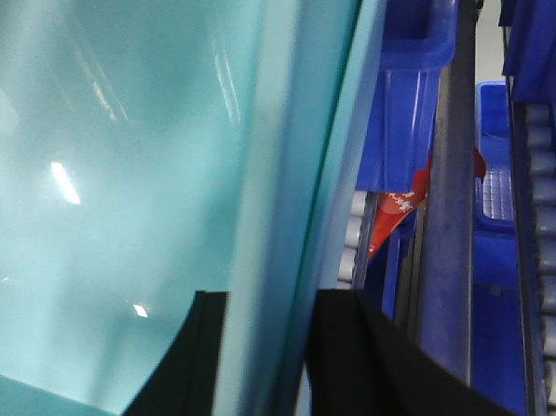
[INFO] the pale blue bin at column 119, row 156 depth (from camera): 0.189 meters
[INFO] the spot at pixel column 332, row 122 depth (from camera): 0.112 meters
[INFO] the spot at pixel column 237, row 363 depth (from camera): 0.076 meters
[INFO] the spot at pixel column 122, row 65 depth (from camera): 0.185 meters
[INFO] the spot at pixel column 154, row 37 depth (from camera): 0.182 meters
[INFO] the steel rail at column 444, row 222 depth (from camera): 0.395 meters
